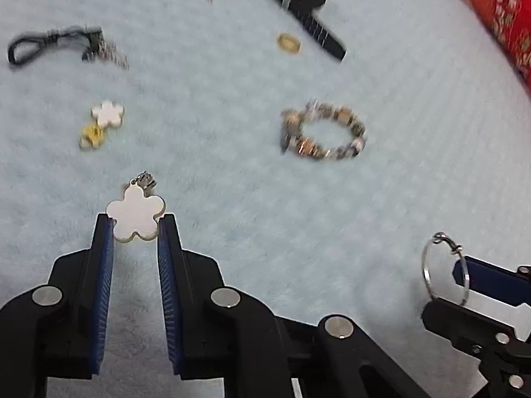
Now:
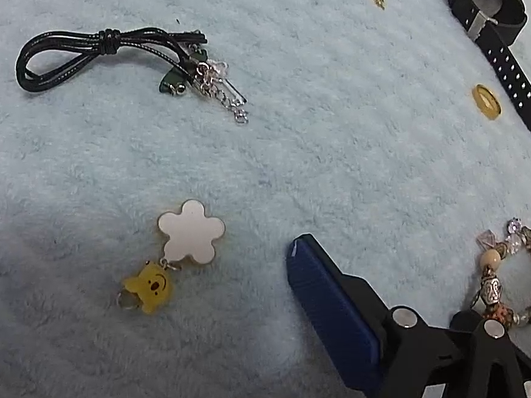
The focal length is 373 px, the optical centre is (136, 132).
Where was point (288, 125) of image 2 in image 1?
[150, 67]
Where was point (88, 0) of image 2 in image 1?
[32, 18]
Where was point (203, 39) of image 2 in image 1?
[101, 32]
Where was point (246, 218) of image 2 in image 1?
[134, 107]
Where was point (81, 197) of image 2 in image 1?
[54, 108]
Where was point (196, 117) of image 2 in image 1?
[102, 68]
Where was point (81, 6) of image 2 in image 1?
[30, 22]
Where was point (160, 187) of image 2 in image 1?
[91, 99]
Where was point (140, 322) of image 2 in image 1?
[94, 153]
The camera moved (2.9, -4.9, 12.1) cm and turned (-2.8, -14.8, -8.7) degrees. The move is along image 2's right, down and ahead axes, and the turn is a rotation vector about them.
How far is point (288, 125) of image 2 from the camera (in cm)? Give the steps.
Same point in image 1: (150, 67)
Lens distortion: too large to triangulate
Depth ≈ 12.7 cm
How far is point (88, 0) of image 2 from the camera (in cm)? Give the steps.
Same point in image 1: (32, 18)
Lens distortion: too large to triangulate
Depth ≈ 16.7 cm
